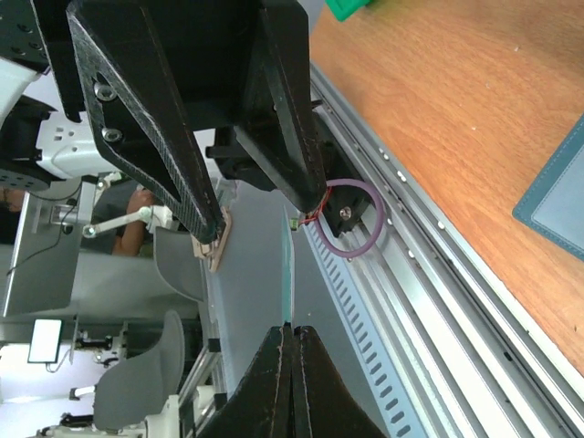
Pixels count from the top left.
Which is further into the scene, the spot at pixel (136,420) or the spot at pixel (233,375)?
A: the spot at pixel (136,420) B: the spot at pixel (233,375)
A
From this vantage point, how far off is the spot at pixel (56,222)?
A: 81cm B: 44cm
A
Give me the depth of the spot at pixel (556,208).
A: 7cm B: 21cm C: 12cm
B
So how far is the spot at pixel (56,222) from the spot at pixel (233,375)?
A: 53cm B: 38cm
A
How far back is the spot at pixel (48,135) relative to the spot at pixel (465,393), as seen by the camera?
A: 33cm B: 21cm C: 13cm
C
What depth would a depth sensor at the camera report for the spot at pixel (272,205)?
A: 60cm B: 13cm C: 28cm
A
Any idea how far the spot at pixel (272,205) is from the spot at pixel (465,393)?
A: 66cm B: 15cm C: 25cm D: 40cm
D
